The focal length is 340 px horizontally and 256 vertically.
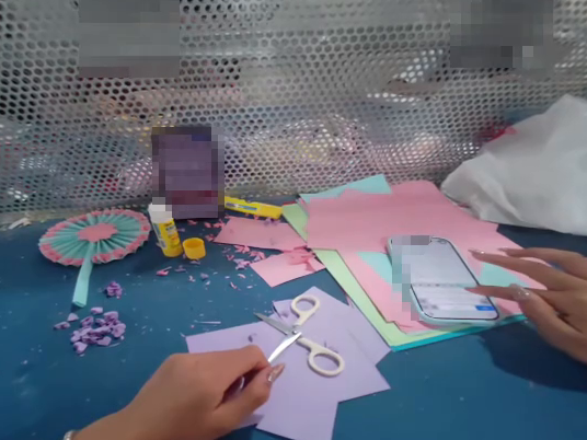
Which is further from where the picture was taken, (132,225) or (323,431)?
(132,225)

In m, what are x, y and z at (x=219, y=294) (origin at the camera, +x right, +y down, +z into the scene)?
(-0.081, 0.108, 0.358)

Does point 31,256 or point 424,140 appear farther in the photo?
point 424,140

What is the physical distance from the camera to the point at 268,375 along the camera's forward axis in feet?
0.73

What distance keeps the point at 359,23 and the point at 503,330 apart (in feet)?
4.35

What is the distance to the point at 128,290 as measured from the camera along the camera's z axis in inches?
13.99

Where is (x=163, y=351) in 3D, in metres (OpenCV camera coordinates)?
(-0.119, 0.160, 0.289)

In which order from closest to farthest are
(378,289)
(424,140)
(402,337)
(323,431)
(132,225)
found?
(323,431), (402,337), (378,289), (132,225), (424,140)

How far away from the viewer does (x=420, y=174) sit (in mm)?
622

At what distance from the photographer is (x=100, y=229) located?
434mm

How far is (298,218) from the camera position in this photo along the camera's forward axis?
0.50 meters

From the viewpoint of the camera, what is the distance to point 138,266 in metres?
0.39

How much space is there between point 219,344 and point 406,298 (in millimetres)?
197

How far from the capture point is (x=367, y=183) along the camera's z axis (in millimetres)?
574

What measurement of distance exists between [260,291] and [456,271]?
21.4cm

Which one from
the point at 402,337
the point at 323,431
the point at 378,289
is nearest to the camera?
the point at 323,431

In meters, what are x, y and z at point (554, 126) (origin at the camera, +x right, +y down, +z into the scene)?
(0.300, -0.142, 0.465)

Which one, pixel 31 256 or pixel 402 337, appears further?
pixel 31 256

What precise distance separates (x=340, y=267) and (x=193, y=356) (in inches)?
8.97

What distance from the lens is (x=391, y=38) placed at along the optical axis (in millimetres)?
1274

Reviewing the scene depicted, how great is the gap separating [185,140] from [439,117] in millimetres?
655

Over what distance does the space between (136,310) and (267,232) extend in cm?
21.3

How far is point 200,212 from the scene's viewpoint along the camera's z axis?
0.46m
